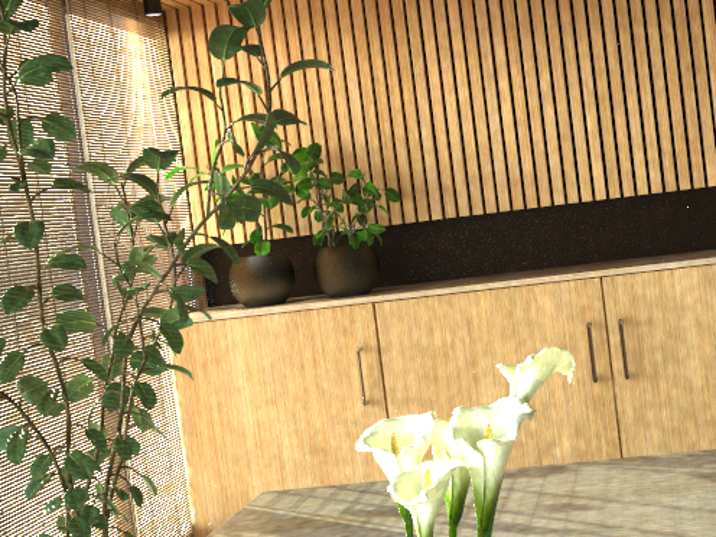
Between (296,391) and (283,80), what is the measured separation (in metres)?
1.87

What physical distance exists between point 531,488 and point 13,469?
9.35ft

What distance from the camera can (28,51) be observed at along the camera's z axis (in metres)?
6.01

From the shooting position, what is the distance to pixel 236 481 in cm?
719

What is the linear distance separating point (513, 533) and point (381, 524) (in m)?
0.40

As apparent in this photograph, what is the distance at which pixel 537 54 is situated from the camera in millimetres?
7282

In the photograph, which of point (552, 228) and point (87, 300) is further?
point (552, 228)

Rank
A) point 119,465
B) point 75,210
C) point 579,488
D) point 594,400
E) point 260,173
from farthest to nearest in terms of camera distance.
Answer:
point 260,173
point 594,400
point 75,210
point 119,465
point 579,488

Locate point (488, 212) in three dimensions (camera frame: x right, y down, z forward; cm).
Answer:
(76, -32, 740)

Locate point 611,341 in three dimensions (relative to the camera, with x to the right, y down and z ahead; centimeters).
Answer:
(134, 39, 669)

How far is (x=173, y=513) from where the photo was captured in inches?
277

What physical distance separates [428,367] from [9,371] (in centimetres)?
254

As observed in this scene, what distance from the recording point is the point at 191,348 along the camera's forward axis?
23.6ft

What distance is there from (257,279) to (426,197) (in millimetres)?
1103

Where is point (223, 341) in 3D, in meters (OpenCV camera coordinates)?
(-0.74, 0.40, 7.16)

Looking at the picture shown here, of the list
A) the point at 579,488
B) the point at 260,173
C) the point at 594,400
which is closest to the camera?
the point at 579,488

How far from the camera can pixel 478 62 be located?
736 centimetres

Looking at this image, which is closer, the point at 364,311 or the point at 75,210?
the point at 75,210

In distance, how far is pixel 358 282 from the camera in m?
7.14

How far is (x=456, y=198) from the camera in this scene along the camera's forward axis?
7638 mm

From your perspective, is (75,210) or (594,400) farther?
(594,400)

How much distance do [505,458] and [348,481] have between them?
556 cm

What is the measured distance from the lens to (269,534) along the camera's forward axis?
10.5 ft
